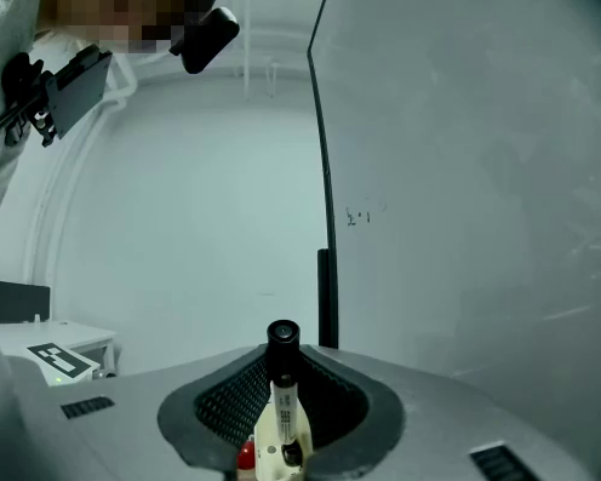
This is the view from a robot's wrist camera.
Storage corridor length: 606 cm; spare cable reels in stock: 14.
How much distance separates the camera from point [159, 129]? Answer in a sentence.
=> The depth is 1.37m.
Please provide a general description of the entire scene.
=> A pen-like object with a black upper end and a pale, printed body stands upright near the bottom centre, in front of a dark mesh-lined opening on a grey surface. Behind it are a pale wall and a large grey panel with a dark edge, while a white table with a black-and-white patterned card stands at the left. Part of a person with a pixelated face and some dark equipment appear at the upper left.
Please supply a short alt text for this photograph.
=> Upright pen-like object before a dark mesh holder
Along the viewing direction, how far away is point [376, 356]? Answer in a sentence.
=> I'd say 0.14m.
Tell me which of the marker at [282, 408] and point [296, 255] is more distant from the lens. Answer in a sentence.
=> It's point [296, 255].
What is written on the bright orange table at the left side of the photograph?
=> The table at the left is white, not orange.
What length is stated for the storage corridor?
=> The stated length of the storage corridor is 606 cm.
